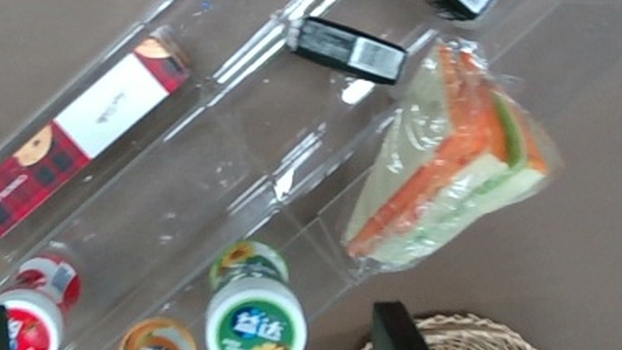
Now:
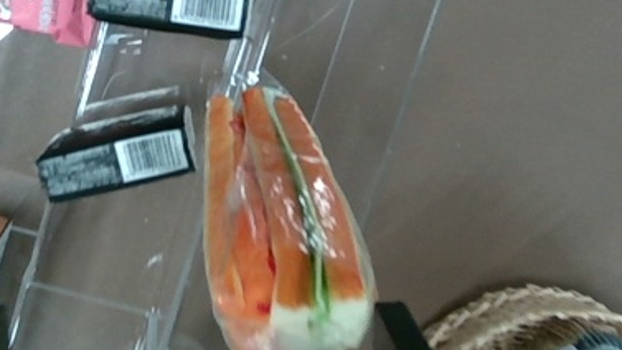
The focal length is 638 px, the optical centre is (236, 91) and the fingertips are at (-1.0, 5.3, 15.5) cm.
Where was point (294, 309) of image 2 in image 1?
[499, 160]
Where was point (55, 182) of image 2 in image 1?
[308, 38]
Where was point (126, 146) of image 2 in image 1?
[364, 43]
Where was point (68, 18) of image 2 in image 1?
out of view
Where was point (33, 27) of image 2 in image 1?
out of view
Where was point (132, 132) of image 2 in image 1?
[372, 37]
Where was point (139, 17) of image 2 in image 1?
out of view
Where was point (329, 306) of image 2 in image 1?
[520, 169]
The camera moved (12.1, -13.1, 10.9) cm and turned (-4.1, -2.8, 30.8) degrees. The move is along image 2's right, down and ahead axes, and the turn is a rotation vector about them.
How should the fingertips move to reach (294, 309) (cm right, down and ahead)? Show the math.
Match in image 1: (499, 160)
Lens distortion: small
Corrected for the turn = (499, 160) rotated by (4.1, 2.8, -30.8) degrees = (522, -39)
Parallax in y = -39 − 309 = -348 px
Pixels from centre = -39 − 91 = -130 px
Depth = (focal length × move down − pixels from centre × move ahead) / parallax = (638 × (-13.1) − (-130) × 10.9) / (-348) = (-8357.8 − (-1417)) / (-348) = -6940.8 / (-348) = 19.9 cm
Right of the camera = (x − centre x) × depth / focal length = (294 − 236) × 19.9 / 638 = 1.8 cm
Down from the camera = (y − centre y) × depth / focal length = (309 − 91) × 19.9 / 638 = 6.8 cm
Offset = (right, down, depth) − fingertips = (1.8, 6.8, 19.9) − (-1.0, 5.3, 15.5) = (2.8, 1.5, 4.4) cm
Is that point where the fingertips would close? no
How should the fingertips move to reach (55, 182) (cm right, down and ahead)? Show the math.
Match in image 1: (308, 38)
Lens distortion: small
Corrected for the turn = (308, 38) rotated by (4.1, 2.8, -30.8) degrees = (289, -45)
Parallax in x = 289 − 55 = 234 px
Pixels from centre = 289 − 236 = 53 px
Depth = (focal length × move right − pixels from centre × move ahead) / parallax = (638 × 12.1 − 53 × 10.9) / 234 = (7719.8 − 577.7) / 234 = 7142.1 / 234 = 30.5 cm
Right of the camera = (x − centre x) × depth / focal length = (55 − 236) × 30.5 / 638 = -8.7 cm
Down from the camera = (y − centre y) × depth / focal length = (182 − 91) × 30.5 / 638 = 4.4 cm
Offset = (right, down, depth) − fingertips = (-8.7, 4.4, 30.5) − (-1.0, 5.3, 15.5) = (-7.7, -0.9, 15.0) cm
Is that point where the fingertips would close? no
